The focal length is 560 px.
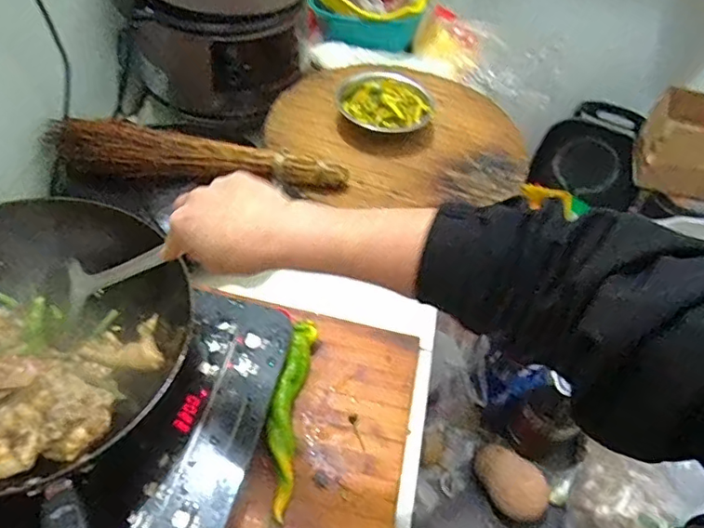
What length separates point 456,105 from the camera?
95.7 cm

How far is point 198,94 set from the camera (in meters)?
0.910

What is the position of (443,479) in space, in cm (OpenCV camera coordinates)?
(23.2, 54.9, 141.2)

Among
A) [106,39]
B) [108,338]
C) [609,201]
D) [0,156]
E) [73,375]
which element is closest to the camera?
[73,375]

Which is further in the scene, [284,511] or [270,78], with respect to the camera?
[270,78]

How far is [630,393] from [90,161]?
2.292ft

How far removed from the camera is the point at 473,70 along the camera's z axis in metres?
1.130

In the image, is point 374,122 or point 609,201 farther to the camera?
point 609,201

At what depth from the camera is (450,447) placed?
55.94 inches

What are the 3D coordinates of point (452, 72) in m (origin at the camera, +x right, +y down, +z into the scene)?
(0.204, -0.389, 1.140)

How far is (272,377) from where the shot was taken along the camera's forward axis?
60.6 cm

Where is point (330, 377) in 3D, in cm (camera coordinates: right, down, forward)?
(-2.6, 13.8, 66.8)

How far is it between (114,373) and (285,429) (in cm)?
18.5

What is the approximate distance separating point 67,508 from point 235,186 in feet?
0.882

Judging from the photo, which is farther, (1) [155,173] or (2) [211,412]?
(1) [155,173]

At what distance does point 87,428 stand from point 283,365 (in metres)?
0.213

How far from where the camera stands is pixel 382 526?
568 millimetres

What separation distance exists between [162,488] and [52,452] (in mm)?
103

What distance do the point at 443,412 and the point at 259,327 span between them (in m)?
0.912

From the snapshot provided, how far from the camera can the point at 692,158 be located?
1.301 m

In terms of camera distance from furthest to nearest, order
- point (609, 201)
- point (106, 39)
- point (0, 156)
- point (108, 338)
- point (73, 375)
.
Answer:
point (609, 201) → point (106, 39) → point (0, 156) → point (108, 338) → point (73, 375)

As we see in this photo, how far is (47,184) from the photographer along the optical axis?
0.801 m

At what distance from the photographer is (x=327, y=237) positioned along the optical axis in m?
0.381
